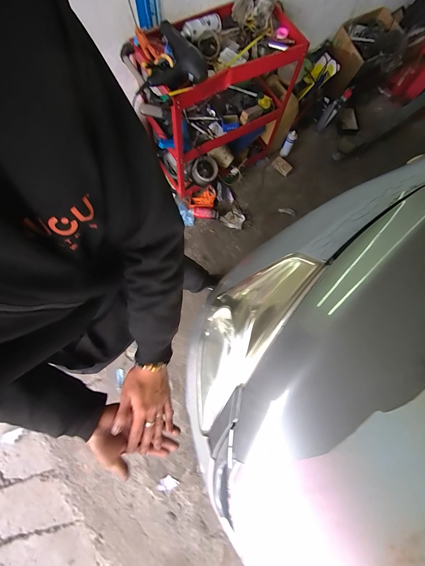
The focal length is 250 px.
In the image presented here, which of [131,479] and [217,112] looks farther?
[217,112]

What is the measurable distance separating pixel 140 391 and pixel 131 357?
0.963 m

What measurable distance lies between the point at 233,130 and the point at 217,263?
0.709 meters

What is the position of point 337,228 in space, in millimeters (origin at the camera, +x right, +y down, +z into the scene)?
(332, -144, 653)

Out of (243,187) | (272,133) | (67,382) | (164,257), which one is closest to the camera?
(164,257)

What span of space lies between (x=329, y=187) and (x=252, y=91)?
811mm

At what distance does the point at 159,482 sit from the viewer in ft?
3.859

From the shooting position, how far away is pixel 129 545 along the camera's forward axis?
111.5cm

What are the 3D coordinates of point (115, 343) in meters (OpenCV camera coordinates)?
(-0.185, 0.115, 0.469)

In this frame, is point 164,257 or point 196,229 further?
point 196,229

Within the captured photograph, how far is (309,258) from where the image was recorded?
0.645m

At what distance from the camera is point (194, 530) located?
3.743 feet

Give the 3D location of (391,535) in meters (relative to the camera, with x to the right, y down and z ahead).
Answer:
(0.324, 0.457, 0.443)

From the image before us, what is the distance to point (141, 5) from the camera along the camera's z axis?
875 millimetres

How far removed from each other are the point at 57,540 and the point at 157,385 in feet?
4.508

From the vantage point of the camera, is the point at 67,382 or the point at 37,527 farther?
the point at 37,527

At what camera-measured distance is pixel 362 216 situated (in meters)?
0.636

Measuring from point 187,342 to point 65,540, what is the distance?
1043 millimetres

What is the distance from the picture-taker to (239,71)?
95.2 cm

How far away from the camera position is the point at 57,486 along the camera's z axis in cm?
118.5

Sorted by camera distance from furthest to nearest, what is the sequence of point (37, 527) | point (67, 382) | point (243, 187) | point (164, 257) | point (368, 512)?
1. point (243, 187)
2. point (37, 527)
3. point (368, 512)
4. point (67, 382)
5. point (164, 257)

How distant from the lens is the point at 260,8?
3.347 ft

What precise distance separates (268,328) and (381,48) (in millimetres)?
1878
